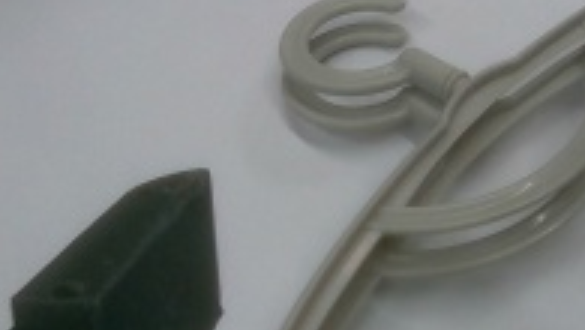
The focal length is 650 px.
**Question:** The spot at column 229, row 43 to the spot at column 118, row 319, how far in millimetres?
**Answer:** 234 millimetres

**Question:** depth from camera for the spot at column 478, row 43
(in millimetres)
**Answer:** 265 millimetres

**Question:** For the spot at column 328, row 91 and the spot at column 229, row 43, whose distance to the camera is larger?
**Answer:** The spot at column 229, row 43

